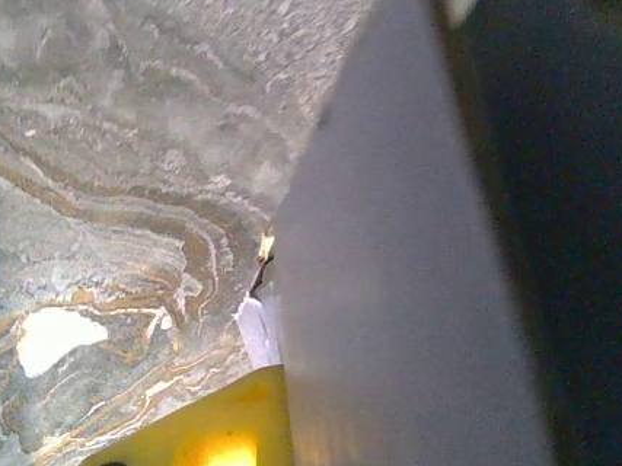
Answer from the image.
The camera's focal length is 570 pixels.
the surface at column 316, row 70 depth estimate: 15.7cm
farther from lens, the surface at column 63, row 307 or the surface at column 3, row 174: the surface at column 63, row 307
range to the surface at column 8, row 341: 13.8cm
